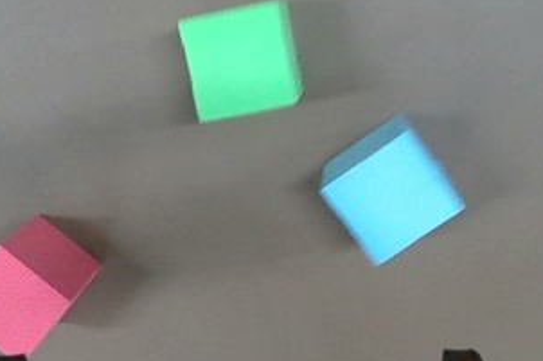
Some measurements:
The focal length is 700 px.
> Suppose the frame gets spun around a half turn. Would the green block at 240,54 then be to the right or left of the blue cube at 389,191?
right
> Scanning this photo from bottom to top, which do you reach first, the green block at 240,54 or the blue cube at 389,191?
the blue cube
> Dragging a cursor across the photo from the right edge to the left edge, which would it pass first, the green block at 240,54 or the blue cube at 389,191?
the blue cube
